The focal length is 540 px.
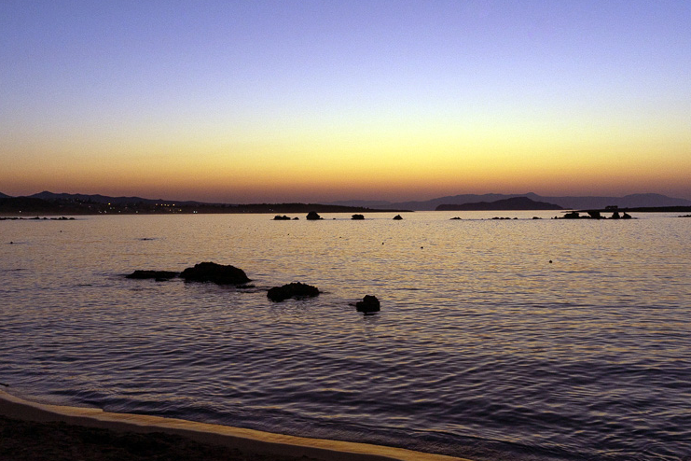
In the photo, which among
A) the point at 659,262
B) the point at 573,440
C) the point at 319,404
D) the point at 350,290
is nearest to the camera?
the point at 573,440

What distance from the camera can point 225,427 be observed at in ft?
39.4

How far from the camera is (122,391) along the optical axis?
14.9 metres

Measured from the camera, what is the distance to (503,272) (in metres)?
46.4

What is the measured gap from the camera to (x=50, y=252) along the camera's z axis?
72058 millimetres

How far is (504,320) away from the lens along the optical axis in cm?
2530

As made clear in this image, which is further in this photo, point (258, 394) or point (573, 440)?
point (258, 394)

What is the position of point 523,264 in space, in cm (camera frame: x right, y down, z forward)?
(1788, 344, 5389)

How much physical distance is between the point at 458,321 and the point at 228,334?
10.5 m

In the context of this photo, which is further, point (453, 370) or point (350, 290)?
point (350, 290)

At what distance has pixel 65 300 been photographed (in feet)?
106

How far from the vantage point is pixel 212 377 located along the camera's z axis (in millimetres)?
16246

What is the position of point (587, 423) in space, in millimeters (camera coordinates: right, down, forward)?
(5558, 4419, 12296)

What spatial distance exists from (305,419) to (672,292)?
100ft

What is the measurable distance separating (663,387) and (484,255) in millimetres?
52317

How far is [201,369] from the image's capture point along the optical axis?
1719 centimetres

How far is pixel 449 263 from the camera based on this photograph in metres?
55.8

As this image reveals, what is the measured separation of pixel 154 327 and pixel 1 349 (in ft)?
19.6

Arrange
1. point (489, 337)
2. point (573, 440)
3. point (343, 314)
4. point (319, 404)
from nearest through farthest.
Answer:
point (573, 440) → point (319, 404) → point (489, 337) → point (343, 314)

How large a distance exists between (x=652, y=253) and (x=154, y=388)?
220ft

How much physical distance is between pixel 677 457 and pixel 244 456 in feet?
27.3

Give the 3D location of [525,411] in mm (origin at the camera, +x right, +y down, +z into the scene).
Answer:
(4406, 4422, 13139)

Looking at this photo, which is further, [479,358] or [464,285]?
[464,285]
